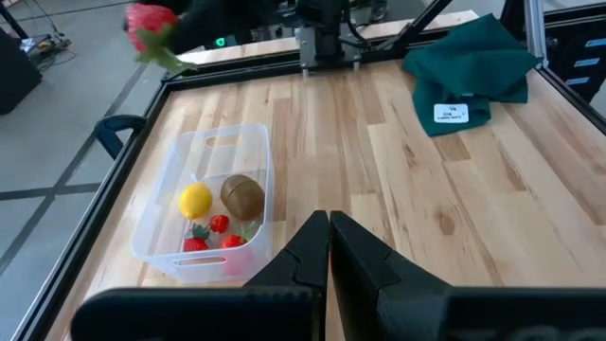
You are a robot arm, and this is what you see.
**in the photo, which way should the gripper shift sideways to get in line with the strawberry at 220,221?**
Left.

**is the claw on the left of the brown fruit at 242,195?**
No.

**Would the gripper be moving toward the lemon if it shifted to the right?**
No.

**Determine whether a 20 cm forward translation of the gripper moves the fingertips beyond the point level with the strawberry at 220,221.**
No.

